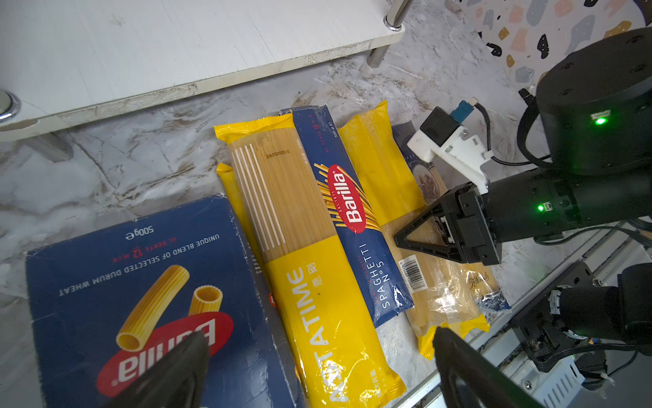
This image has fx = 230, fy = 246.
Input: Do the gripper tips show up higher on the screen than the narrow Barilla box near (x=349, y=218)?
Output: No.
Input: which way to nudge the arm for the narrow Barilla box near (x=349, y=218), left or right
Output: Right.
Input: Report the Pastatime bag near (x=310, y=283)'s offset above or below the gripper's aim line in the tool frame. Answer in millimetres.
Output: Down by 67 mm.
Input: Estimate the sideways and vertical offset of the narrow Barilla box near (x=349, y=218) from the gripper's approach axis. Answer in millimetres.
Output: Right by 32 mm, down by 39 mm.
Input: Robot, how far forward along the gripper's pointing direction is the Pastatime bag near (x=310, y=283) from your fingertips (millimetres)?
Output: 104 mm.
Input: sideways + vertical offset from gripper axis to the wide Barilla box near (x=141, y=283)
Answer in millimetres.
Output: Left by 134 mm, down by 33 mm.
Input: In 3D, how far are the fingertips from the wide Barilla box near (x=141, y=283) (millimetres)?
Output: 154 mm.
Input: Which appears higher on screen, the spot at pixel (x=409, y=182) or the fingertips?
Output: The spot at pixel (x=409, y=182).
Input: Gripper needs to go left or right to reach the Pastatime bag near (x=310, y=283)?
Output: Left.
